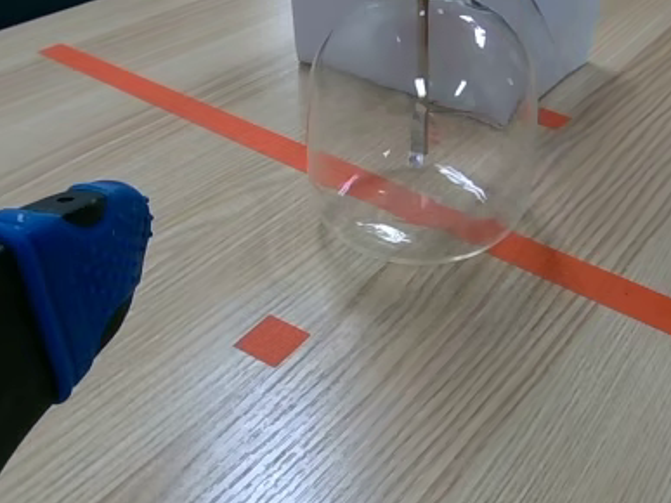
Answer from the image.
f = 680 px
What's the distance to the point at (252, 195) from the camera position (inches)?
Answer: 13.7 inches
I want to know how far the point at (212, 352) is from the camera. In inches, please.
Answer: 10.5 inches
I want to know how far the point at (56, 488) is from the camera. In inches, please.
Answer: 8.8 inches
Estimate depth: the point at (460, 146). In inches, please.
Answer: 9.9 inches
Which one is deeper in the image, the point at (562, 460) or the point at (637, 87)?
Answer: The point at (637, 87)
At what distance from the camera does the point at (472, 148) appear (inches)?
Answer: 10.0 inches
How far is the point at (562, 460) from the point at (252, 195) (inches)?
Answer: 7.8 inches
